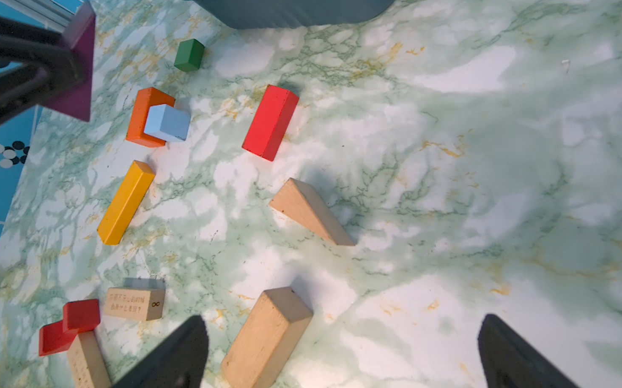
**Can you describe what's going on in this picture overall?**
Blocks in various colours, along with some plain tan wooden ones, are scattered over a marble-patterned surface in green and white. Part of a dark grey container shows at the top edge. Dark, blurry gripper parts appear at the edges of the view, with something purple by the one at the upper left.

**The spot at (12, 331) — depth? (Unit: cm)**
44.0 centimetres

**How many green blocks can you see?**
One

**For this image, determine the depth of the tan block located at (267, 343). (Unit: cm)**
18.9 centimetres

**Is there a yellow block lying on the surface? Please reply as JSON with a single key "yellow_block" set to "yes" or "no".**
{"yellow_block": "yes"}

